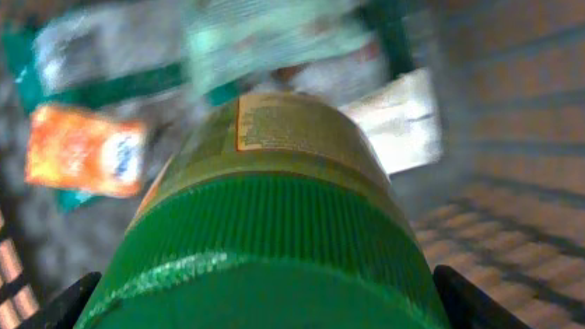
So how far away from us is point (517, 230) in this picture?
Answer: Approx. 0.29m.
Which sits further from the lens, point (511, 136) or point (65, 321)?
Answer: Point (511, 136).
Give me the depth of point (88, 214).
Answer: Approx. 0.34m.
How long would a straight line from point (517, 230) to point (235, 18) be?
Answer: Approx. 0.22m.
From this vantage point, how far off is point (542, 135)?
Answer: Approx. 0.30m.
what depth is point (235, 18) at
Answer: Approx. 0.30m.
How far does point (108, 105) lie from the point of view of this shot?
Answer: Approx. 0.32m.
